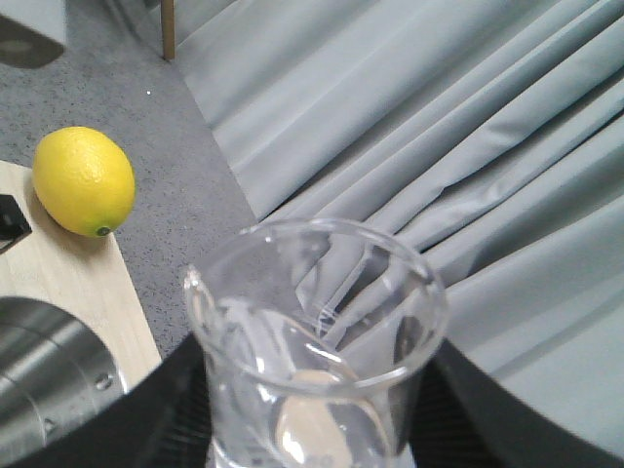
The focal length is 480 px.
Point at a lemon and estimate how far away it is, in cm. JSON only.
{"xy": [83, 175], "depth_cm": 31.7}
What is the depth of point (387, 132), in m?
0.69
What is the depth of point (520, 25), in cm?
62.0
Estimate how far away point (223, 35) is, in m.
0.83
